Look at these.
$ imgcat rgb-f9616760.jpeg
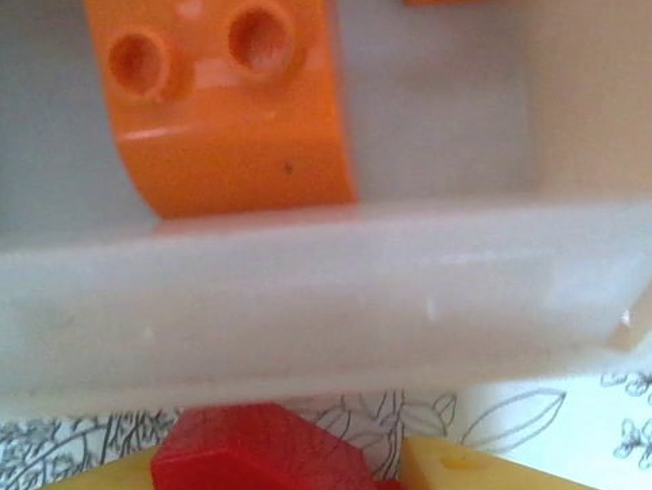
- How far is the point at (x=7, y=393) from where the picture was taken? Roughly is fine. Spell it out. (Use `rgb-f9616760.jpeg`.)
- two inches
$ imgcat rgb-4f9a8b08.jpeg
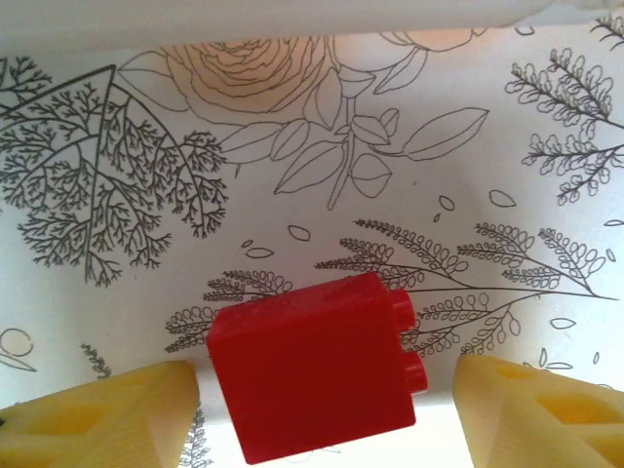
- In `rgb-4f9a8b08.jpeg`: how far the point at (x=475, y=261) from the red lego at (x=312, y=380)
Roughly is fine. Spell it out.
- two inches
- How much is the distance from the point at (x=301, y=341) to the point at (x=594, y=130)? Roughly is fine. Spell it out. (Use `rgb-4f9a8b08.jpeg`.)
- three inches
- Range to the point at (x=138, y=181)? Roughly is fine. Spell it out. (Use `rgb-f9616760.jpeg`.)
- three inches
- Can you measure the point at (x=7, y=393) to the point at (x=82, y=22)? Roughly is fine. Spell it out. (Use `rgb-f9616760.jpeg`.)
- three inches
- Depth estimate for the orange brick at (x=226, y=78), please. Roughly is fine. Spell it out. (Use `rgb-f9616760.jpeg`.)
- three inches
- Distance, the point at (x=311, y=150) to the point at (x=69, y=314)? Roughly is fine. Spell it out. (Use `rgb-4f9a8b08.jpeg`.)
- three inches
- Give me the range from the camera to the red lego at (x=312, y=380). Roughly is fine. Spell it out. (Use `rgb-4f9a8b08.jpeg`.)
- three inches
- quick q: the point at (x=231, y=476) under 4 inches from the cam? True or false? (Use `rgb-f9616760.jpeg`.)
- true
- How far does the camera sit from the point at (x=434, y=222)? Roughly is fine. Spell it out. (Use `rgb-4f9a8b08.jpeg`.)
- three inches
